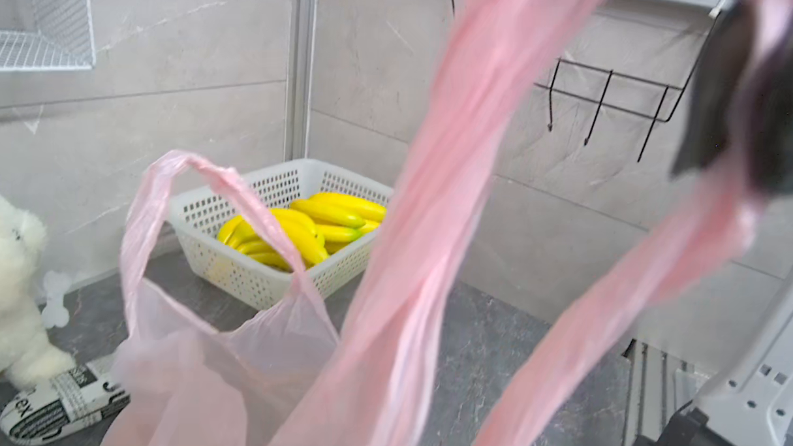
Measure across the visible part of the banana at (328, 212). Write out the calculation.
True span ≈ 12.6 cm
Edges: (290, 205), (364, 220)
Span in the image = √((364 - 290)² + (220 - 205)²) = 76 px
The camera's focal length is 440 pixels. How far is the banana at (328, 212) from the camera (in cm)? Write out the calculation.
Distance = focal length · true span / span in the image = 440 · 12.6 / 76 = 72.9 cm
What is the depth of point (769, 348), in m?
0.34
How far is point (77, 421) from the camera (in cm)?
41.7
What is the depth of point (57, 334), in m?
0.52
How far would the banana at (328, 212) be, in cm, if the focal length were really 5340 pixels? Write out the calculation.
Distance = focal length · true span / span in the image = 5340 · 12.6 / 76 = 885.3 cm
